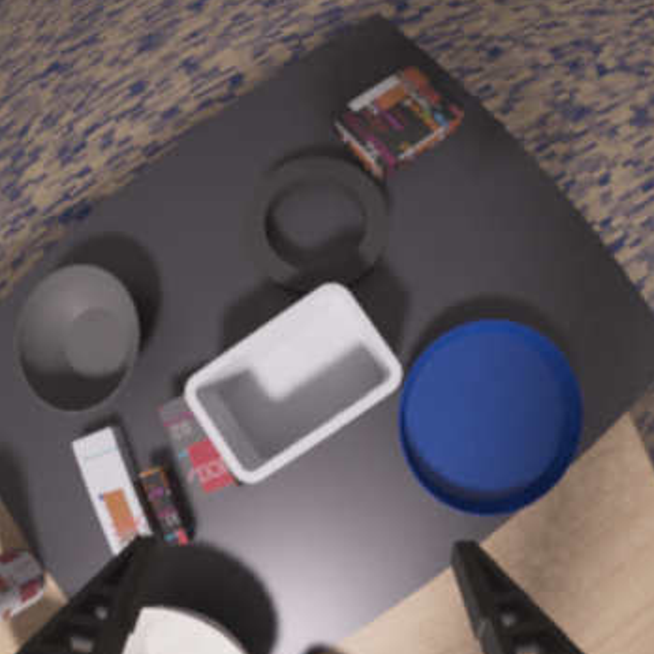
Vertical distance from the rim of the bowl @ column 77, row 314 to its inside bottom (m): 0.037
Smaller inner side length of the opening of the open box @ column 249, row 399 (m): 0.066
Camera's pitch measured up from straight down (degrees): 8
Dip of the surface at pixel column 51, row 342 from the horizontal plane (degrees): 47
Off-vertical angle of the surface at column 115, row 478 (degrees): 89
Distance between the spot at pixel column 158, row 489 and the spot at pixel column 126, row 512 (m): 0.037
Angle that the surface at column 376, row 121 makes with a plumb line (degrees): 90
